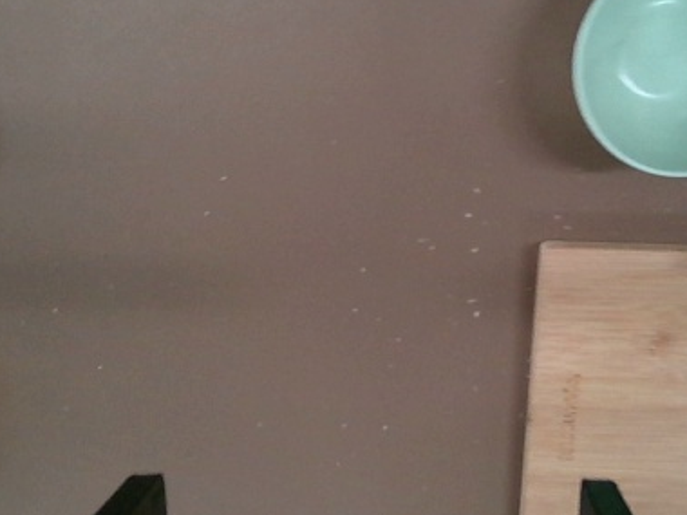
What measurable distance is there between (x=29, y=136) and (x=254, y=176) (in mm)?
146

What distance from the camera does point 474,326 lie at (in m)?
0.465

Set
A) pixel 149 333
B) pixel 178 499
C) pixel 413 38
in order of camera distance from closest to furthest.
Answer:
pixel 413 38
pixel 149 333
pixel 178 499

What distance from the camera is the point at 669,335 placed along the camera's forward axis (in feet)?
1.415

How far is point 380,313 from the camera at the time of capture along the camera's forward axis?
47.3 cm

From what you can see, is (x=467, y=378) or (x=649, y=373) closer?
(x=649, y=373)

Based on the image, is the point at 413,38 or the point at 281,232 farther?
the point at 281,232

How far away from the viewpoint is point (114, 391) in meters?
0.525

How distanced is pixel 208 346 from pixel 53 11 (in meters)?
0.234

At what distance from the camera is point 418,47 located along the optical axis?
412mm

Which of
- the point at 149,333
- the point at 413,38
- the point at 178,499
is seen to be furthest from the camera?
the point at 178,499

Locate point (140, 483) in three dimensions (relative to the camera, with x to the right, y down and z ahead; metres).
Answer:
(-0.041, 0.046, 0.150)

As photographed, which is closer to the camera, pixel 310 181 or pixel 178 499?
pixel 310 181

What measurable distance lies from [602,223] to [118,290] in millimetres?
327

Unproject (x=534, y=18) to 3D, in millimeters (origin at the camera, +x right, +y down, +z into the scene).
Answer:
(111, -140, 395)

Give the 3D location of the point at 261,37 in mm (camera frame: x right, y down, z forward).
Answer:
(-49, -133, 425)

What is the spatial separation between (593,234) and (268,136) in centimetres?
21.5

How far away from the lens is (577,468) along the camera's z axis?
1.554ft

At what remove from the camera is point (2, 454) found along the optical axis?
1.836ft

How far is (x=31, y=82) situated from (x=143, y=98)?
72mm

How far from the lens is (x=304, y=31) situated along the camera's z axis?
1.376 ft

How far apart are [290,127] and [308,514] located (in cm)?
29.1

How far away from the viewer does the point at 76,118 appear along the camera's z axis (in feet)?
1.511
